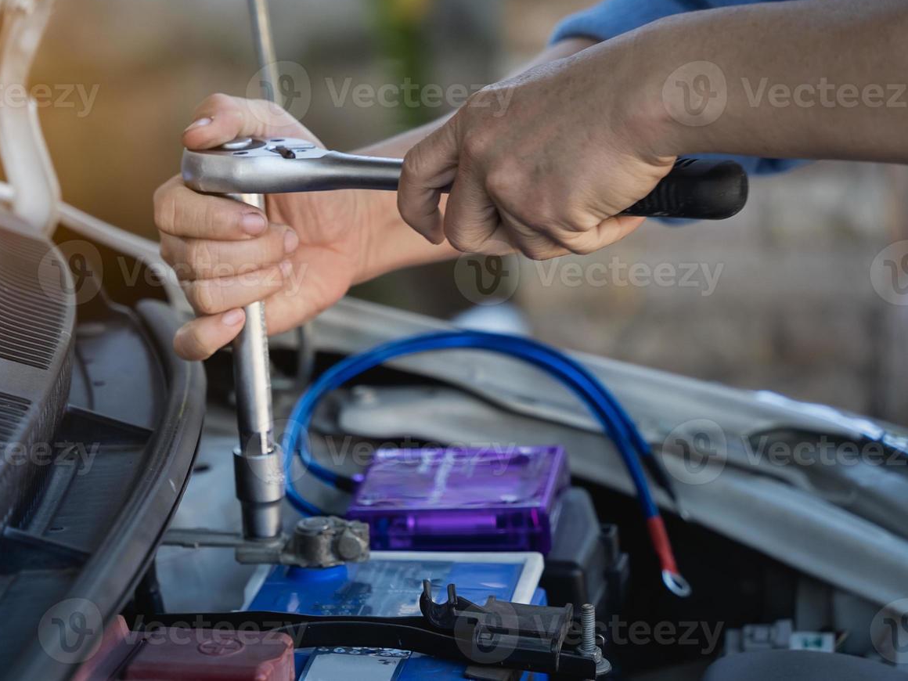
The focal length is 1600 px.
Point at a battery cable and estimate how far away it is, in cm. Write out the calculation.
Pixel: (523, 352)
Endpoints: (312, 387), (661, 466)
Span in pixels = sqrt((661 - 312)**2 + (466 - 387)**2) = 358 px
True span ~ 18.4 cm
Depth = focal length * true span / span in pixels = 1600 * 18.4 / 358 = 82.2 cm
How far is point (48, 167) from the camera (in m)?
0.890
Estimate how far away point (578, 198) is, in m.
0.620
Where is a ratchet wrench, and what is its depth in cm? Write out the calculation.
Pixel: (383, 175)
Endpoints: (181, 161), (747, 193)
Span in pixels = sqrt((747 - 181)**2 + (193 - 161)**2) = 567 px
True span ~ 22.6 cm
Depth = focal length * true span / span in pixels = 1600 * 22.6 / 567 = 63.8 cm
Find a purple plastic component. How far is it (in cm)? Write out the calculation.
Pixel: (462, 497)
Endpoints: (349, 509), (563, 490)
Span in pixels = sqrt((563 - 349)**2 + (509 - 490)**2) = 215 px
True span ~ 9.8 cm
Depth = focal length * true span / span in pixels = 1600 * 9.8 / 215 = 72.9 cm
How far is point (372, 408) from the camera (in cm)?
89.6
